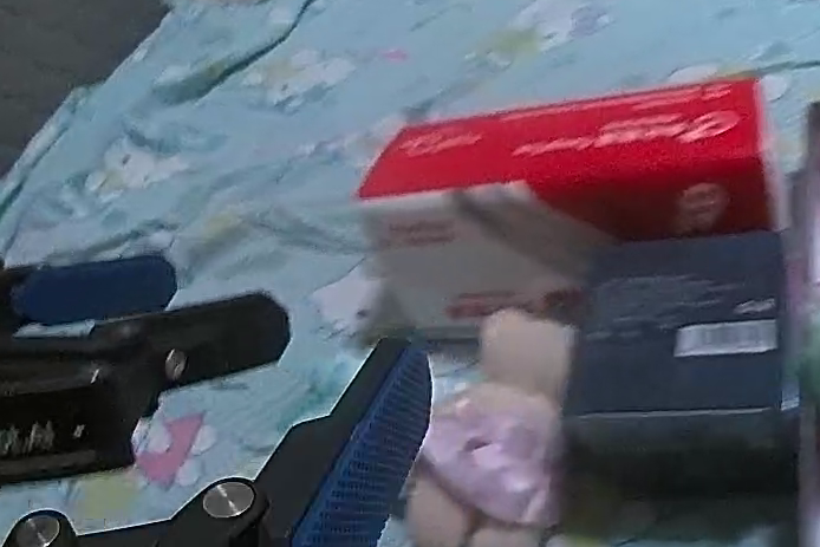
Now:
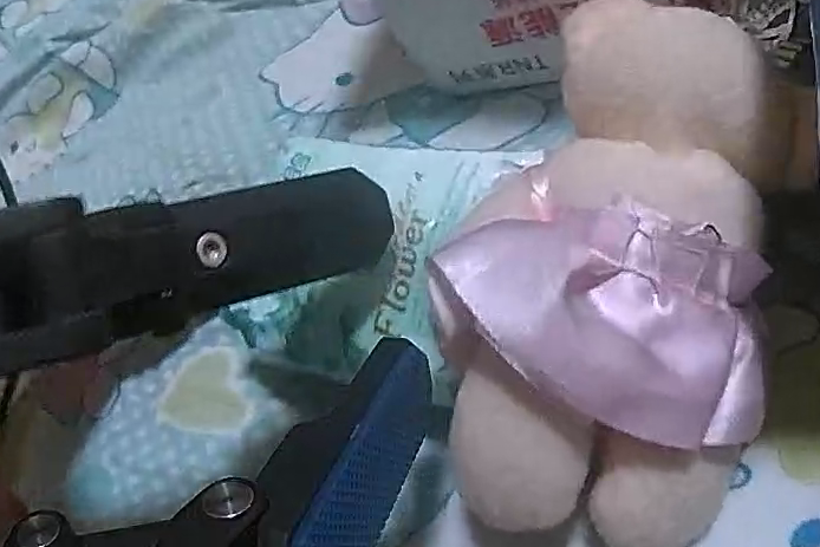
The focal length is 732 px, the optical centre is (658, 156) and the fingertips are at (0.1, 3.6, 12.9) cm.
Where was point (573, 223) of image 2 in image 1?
[472, 420]
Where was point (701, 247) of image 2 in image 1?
[529, 437]
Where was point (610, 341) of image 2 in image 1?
[479, 472]
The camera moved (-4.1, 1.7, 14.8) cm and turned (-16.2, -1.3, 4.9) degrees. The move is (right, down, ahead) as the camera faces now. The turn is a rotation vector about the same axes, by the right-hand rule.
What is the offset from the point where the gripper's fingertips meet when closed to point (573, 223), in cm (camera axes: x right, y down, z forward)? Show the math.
Match in image 1: (472, 420)
Lens distortion: too large to triangulate
Depth by eye ≈ 11.5 cm
Right of the camera = (x - centre x) × depth / focal length = (573 - 658) × 11.5 / 732 = -1.3 cm
Down from the camera = (y - centre y) × depth / focal length = (223 - 156) × 11.5 / 732 = 1.1 cm
Offset = (right, down, depth) - fingertips = (-1.3, 1.1, 11.5) - (0.1, 3.6, 12.9) = (-1.4, -2.5, -1.4) cm
Would closing now pinch that exact spot? no
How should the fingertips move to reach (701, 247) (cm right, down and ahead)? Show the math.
Match in image 1: (529, 437)
Lens distortion: noticeable, but triangulation still works here
Without the rotation = (529, 437) rotated by (16.2, 1.3, -4.9) degrees = (568, 226)
Disparity in x = 568 - 701 = -133 px
Pixels from centre = 568 - 658 = -90 px
Depth = (focal length × move right - pixels from centre × move ahead) / disparity = (732 × (-4.1) - (-90) × 14.8) / (-133) = (-3001.2 - (-1332)) / (-133) = -1669.2 / (-133) = 12.6 cm
Right of the camera = (x - centre x) × depth / focal length = (701 - 658) × 12.6 / 732 = 0.7 cm
Down from the camera = (y - centre y) × depth / focal length = (247 - 156) × 12.6 / 732 = 1.6 cm
Offset = (right, down, depth) - fingertips = (0.7, 1.6, 12.6) - (0.1, 3.6, 12.9) = (0.6, -2.0, -0.3) cm
Would closing now pinch that exact spot? no
